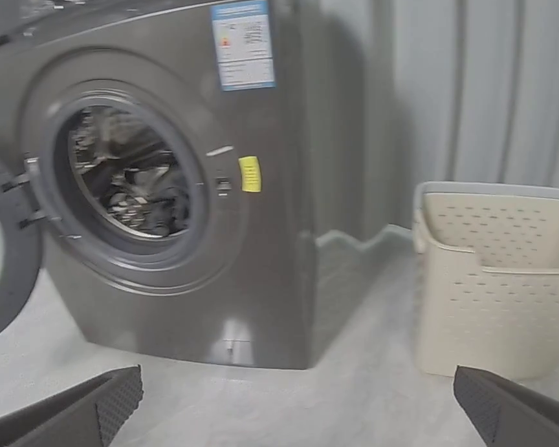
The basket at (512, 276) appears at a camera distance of 48.1 cm.
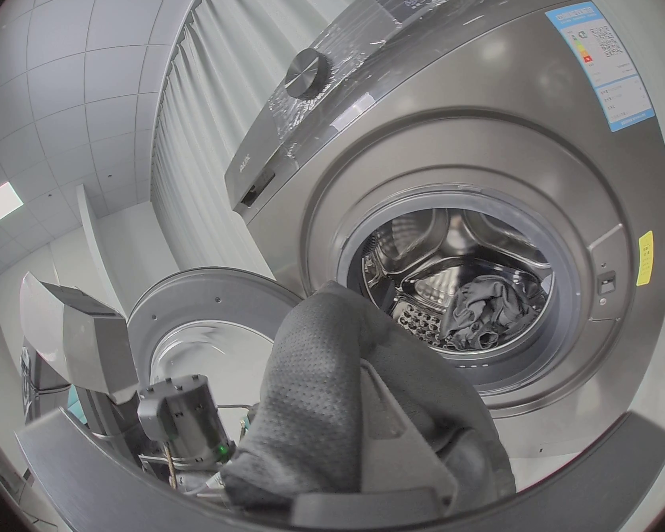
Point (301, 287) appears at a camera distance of 37.5 cm.
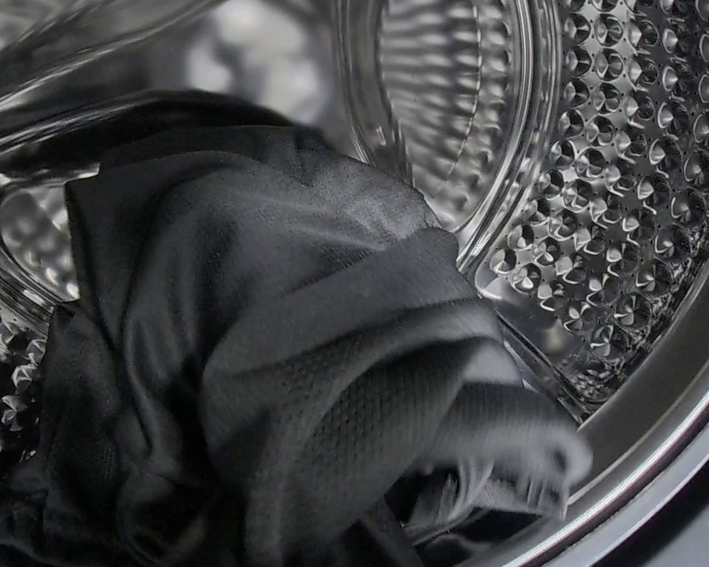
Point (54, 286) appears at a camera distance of 18.1 cm.
